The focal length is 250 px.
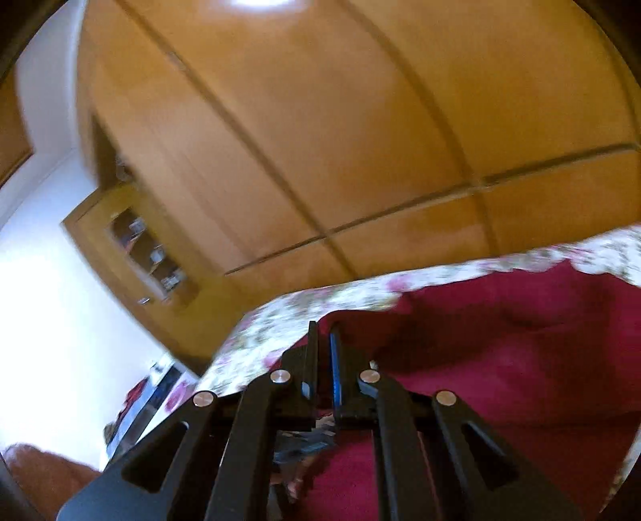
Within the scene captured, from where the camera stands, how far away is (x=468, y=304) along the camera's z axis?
330mm

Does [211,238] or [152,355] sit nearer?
[211,238]

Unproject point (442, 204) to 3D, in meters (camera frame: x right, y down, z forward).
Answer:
(0.218, -0.116, 0.392)

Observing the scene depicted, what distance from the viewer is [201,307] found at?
189.9cm

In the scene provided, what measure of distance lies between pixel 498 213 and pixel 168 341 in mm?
2289

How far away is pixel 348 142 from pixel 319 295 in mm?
423

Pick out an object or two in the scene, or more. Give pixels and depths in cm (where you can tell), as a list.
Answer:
- bedspread (321,297): 67.9 cm
- red garment (501,361): 23.1 cm
- small open shelf niche (148,257): 168.5 cm
- wooden wardrobe wall (361,140): 38.9 cm
- sleeve (39,469)

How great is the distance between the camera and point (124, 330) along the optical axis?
1664mm

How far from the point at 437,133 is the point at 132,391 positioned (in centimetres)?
257.9

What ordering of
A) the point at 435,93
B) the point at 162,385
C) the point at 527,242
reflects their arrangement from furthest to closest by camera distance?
the point at 162,385
the point at 527,242
the point at 435,93

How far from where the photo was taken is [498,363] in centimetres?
23.3

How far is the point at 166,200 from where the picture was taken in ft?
2.977

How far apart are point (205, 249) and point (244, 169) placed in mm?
580

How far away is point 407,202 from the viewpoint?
430 mm

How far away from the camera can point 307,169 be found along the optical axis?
490 mm

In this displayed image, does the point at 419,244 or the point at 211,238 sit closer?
the point at 419,244

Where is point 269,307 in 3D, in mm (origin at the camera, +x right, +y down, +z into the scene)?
(-181, 133, 849)

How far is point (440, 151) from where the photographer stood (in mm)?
329
